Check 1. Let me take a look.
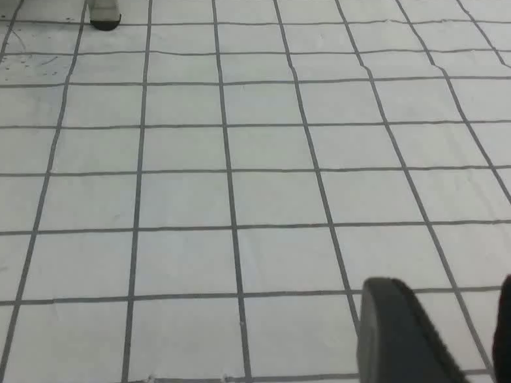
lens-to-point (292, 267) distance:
273 mm
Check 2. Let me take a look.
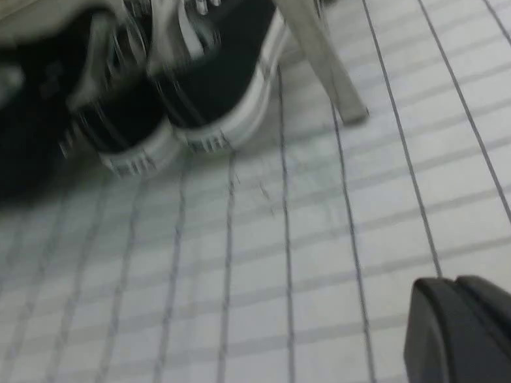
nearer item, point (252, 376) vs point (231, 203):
point (252, 376)
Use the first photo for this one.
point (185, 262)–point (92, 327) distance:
50 mm
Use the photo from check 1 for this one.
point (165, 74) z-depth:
377 mm
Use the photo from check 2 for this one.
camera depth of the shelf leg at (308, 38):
410 mm
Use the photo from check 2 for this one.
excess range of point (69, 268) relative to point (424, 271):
129 mm
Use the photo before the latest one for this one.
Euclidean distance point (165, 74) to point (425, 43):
181 mm
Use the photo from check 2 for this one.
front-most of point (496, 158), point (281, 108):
point (496, 158)
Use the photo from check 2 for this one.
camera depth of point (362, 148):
435 mm
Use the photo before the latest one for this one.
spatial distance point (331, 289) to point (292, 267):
21 mm
